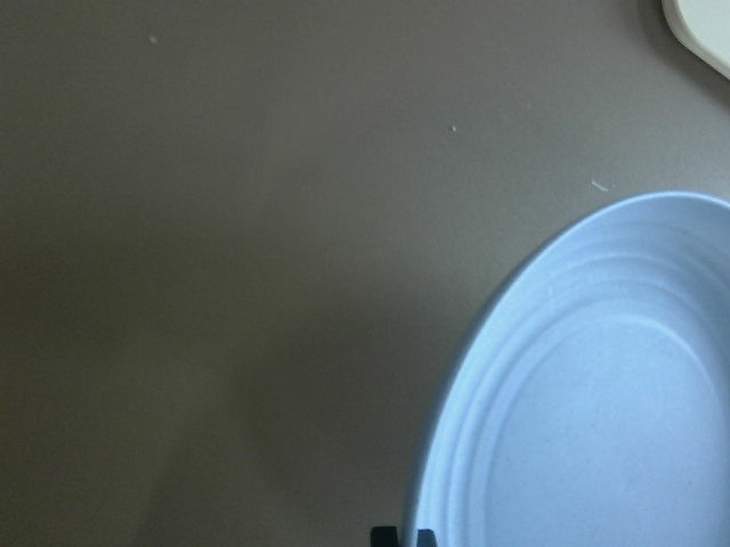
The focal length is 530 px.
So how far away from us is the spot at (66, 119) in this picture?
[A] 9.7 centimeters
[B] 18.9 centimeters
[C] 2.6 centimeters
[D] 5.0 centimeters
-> [B]
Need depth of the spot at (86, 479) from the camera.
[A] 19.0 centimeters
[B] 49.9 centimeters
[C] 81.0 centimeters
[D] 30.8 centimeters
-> [A]
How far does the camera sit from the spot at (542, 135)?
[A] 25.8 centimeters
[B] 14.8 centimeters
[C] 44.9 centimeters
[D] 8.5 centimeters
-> [A]
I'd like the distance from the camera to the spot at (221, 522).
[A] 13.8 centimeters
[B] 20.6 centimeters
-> [B]
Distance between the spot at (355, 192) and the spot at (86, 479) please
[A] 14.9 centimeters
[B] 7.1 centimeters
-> [A]
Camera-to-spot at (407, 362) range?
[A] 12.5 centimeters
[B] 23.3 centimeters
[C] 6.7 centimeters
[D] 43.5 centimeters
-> [B]
